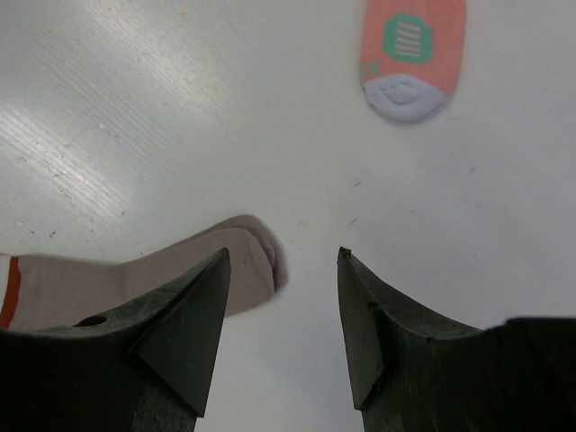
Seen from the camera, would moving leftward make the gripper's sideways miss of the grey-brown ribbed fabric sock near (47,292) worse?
no

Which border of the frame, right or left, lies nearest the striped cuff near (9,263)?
left

